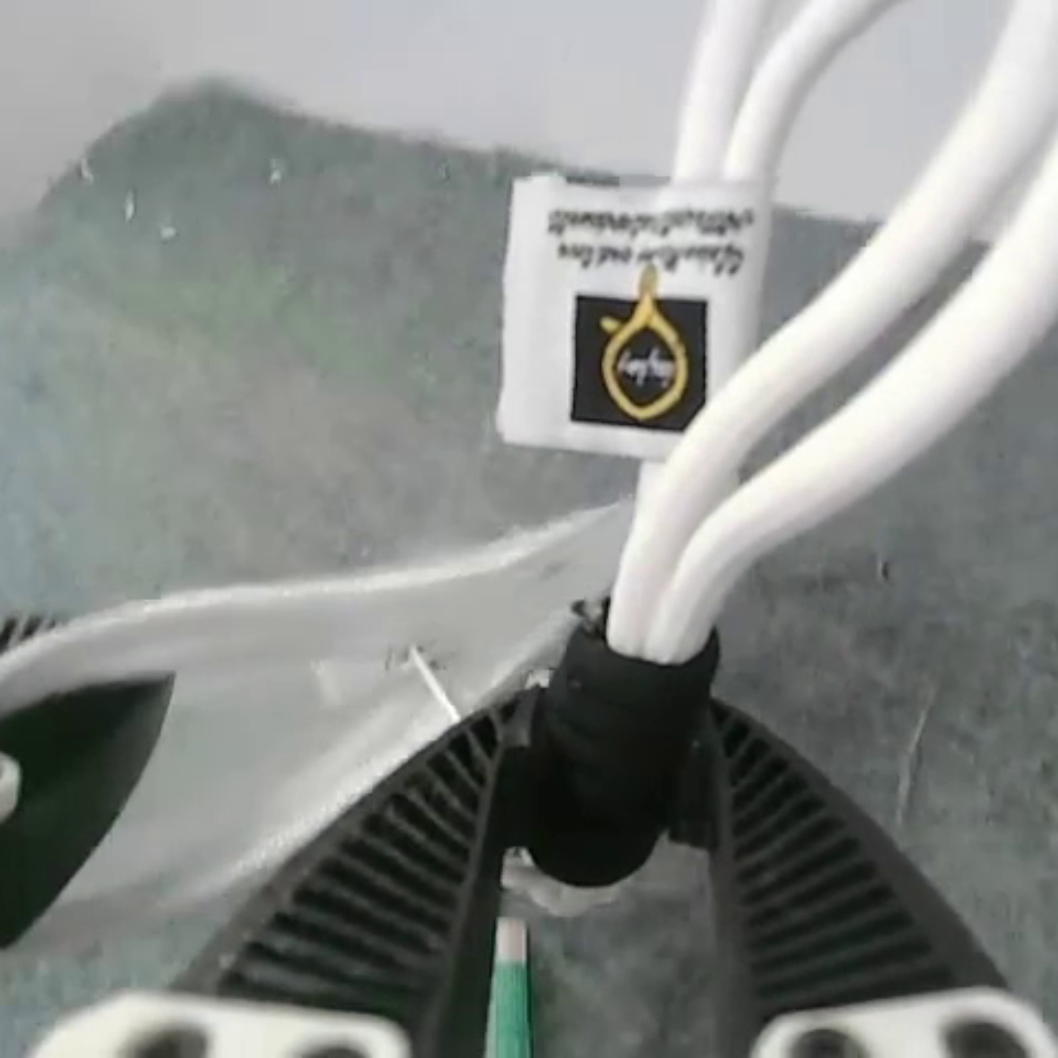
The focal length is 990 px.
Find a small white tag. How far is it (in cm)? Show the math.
Pixel: (633, 285)
Edge pixels: (625, 454), (640, 188)
Apparent size = sqrt((640 - 625)^2 + (454 - 188)^2) = 266 px
True size ≈ 2.8 cm
Depth = focal length * true size / apparent size = 990 * 2.8 / 266 = 10.4 cm
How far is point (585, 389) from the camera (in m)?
0.111
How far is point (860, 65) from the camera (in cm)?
41.6
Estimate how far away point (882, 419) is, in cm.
9.2
